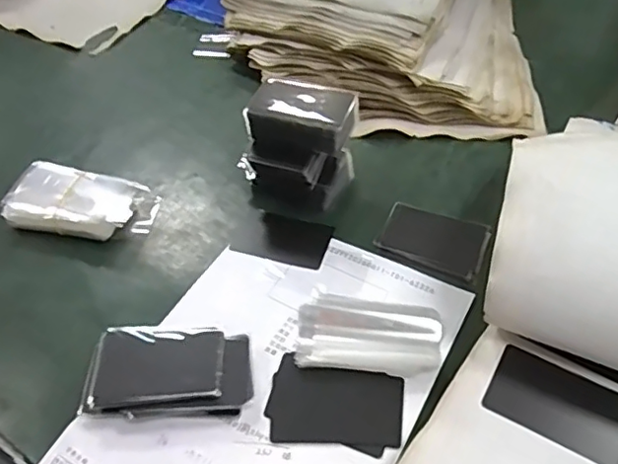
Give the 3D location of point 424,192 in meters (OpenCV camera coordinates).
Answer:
(0.110, -0.038, 0.567)

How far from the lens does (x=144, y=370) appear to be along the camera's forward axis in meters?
0.421

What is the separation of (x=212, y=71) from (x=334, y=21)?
0.160 m

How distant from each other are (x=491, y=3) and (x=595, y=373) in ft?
1.643

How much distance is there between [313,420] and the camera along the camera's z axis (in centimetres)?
41.8

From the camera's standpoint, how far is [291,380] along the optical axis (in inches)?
17.31

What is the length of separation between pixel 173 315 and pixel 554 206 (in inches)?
11.75

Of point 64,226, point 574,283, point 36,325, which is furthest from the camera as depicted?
point 64,226

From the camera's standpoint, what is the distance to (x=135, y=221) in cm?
54.3

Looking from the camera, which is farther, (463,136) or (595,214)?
(463,136)

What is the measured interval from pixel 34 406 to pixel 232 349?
0.152 metres

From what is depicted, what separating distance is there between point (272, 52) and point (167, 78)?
5.30 inches

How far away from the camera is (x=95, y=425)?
1.363 ft

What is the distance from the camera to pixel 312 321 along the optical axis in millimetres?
470

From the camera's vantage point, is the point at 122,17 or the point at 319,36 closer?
the point at 319,36

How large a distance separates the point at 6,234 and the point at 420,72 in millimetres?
444

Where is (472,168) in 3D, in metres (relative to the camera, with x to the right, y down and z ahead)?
(0.162, -0.063, 0.587)

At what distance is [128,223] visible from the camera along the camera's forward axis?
54.0 centimetres

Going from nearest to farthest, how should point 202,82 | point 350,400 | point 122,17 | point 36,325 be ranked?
point 350,400, point 36,325, point 202,82, point 122,17

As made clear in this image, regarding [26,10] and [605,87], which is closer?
[605,87]

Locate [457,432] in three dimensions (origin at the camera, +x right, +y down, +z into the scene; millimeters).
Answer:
(93, 126, 373)

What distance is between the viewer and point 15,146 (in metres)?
0.615

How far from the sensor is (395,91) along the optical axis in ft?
2.089
